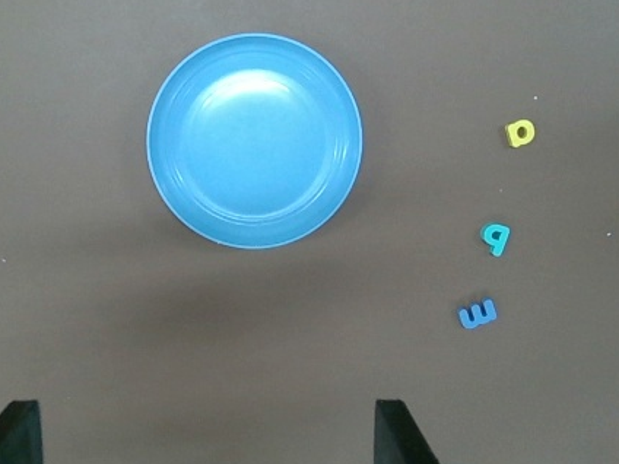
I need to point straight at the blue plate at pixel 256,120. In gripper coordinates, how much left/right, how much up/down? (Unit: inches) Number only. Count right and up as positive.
0.8, 4.1

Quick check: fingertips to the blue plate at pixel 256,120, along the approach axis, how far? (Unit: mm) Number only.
379

